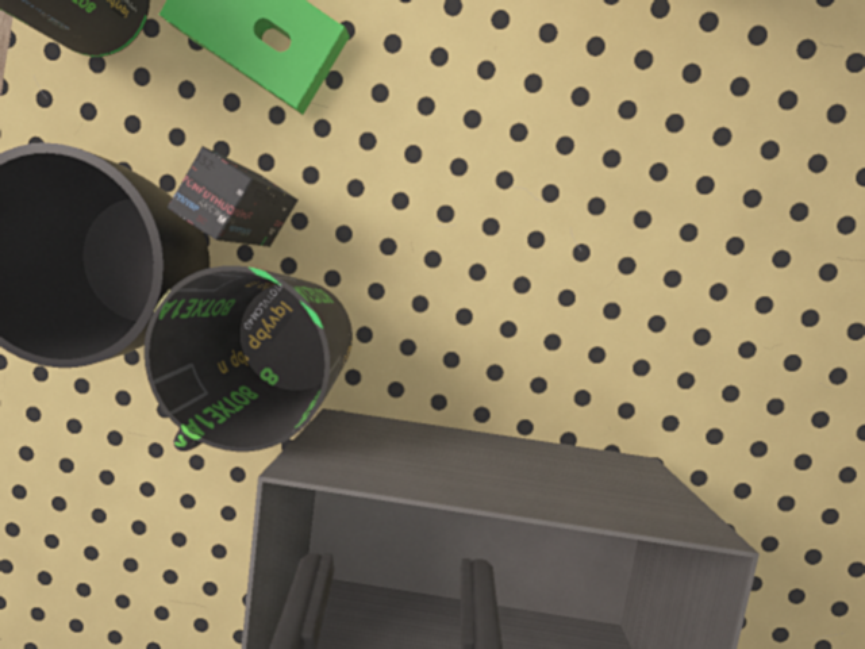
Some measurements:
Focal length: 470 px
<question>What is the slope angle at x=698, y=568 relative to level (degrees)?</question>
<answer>90</answer>
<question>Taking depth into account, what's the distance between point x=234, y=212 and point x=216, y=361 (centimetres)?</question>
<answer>9</answer>
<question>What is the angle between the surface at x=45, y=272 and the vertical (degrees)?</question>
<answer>13</answer>
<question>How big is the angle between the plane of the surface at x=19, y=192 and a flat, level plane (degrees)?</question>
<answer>84</answer>
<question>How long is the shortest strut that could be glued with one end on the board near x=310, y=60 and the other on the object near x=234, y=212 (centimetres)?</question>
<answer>5</answer>
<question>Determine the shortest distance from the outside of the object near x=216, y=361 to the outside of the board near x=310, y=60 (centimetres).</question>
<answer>10</answer>
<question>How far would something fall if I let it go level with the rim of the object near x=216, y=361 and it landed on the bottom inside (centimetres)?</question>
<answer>8</answer>
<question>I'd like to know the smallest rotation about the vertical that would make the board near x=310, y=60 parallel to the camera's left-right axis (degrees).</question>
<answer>34</answer>
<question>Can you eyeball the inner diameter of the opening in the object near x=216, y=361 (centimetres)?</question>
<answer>9</answer>
